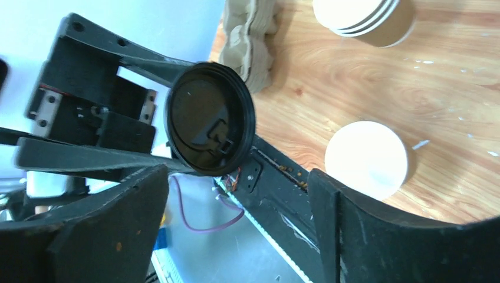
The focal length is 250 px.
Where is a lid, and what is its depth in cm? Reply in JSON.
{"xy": [210, 118], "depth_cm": 20.7}
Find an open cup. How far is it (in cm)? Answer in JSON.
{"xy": [367, 158], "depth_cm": 27.3}
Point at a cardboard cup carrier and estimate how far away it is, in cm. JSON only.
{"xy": [250, 41], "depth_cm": 44.7}
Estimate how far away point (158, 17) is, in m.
0.646
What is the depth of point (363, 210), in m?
0.081
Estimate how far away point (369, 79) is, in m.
0.365
